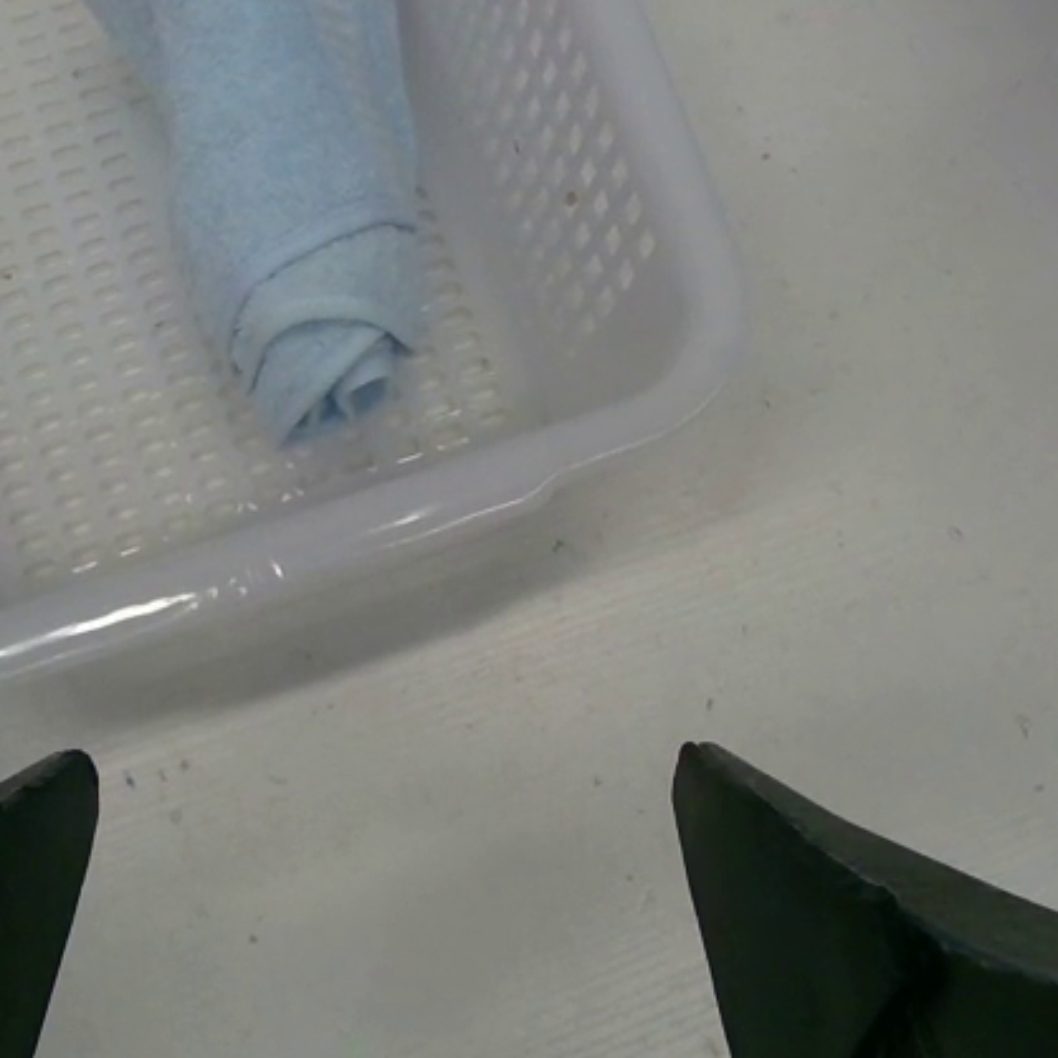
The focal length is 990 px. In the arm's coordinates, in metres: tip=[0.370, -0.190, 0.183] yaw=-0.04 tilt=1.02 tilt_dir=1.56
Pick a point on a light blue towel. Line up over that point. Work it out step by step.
Light blue towel: at (277, 79)
Spot straight below the gripper: (430, 772)
Offset right in the image ≈ -0.038 m
Offset up in the image ≈ 0.178 m
Image right, in the arm's axes = (cos(yaw), sin(yaw)) = (cos(-0.04), sin(-0.04)) = (0.999, -0.040)
Image up, in the arm's axes = (-sin(yaw), cos(yaw)) = (0.040, 0.999)
Move = offset right × image right + offset up × image up = -0.038 × (0.999, -0.040) + 0.178 × (0.040, 0.999) = (-0.031, 0.179) m
Target = tip + move = (0.370, -0.190) + (-0.031, 0.179) = (0.339, -0.011) m
Distance to move = √((-0.031)² + 0.179²) = 0.182 m
Lined up to begin with (within 0.02 m)? 0.182 ≥ 0.02, so no
